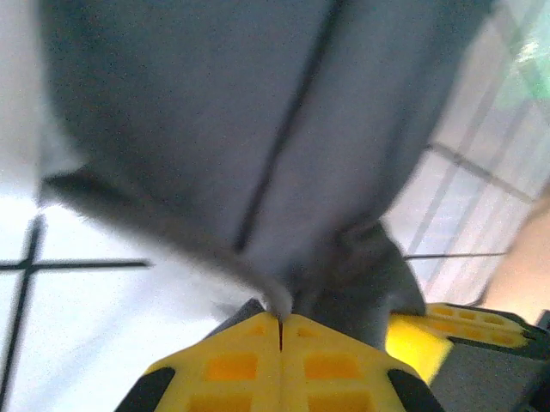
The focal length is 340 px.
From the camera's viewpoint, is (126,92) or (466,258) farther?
(466,258)

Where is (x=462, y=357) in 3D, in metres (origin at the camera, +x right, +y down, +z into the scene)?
(0.085, 0.067, 0.151)

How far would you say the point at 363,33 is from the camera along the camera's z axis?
163mm

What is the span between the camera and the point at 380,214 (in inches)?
9.62

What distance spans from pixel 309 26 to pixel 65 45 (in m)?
0.091

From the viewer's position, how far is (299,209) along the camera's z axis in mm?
191

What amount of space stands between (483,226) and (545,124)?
0.146 m

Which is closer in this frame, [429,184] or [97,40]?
[97,40]

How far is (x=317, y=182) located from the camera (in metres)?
0.191

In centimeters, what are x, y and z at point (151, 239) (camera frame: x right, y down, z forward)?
(-5.0, 1.3, 13.9)

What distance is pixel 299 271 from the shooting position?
212mm

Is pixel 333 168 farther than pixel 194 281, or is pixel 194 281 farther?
pixel 333 168

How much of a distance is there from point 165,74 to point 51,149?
4.4 centimetres

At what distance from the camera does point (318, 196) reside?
0.644ft

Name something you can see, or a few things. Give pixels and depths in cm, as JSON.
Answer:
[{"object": "t-shirt", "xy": [258, 128], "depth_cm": 15.2}]

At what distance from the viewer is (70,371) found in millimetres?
145

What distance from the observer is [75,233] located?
122mm

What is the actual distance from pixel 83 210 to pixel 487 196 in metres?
0.425
